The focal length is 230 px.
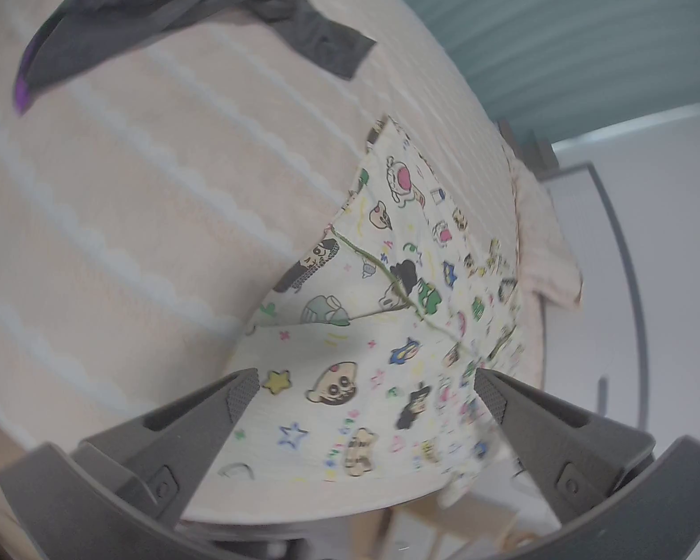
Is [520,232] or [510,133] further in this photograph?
[510,133]

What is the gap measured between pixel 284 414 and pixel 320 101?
31.7cm

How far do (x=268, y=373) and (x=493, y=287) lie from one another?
46.8 centimetres

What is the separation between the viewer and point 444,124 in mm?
443

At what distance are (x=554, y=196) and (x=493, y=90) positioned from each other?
0.741 m

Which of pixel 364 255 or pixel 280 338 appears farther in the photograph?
pixel 364 255

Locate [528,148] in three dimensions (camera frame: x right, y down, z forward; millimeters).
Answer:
(1228, -897, 1158)

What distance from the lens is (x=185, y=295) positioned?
0.137m

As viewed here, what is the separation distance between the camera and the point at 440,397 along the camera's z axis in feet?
0.944

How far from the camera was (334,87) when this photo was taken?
23.9cm

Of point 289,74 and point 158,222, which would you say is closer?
point 158,222

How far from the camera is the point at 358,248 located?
223 millimetres

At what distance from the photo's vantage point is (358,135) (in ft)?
0.833

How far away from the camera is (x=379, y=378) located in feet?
0.735

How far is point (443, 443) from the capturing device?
28.6 centimetres

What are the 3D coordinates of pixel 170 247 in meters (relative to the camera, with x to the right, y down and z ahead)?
(-0.122, -0.020, 0.133)

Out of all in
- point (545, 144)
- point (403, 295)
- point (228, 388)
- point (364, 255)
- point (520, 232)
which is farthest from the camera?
point (545, 144)

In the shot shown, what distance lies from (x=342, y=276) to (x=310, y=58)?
0.283m

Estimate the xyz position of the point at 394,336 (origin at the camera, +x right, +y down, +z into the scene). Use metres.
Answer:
(0.044, 0.057, 0.224)

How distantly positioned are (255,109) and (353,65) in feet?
0.574

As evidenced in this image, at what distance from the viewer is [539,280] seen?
0.655 metres

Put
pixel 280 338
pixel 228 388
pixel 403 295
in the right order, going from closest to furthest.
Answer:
pixel 228 388
pixel 280 338
pixel 403 295

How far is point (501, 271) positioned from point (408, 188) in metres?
0.398
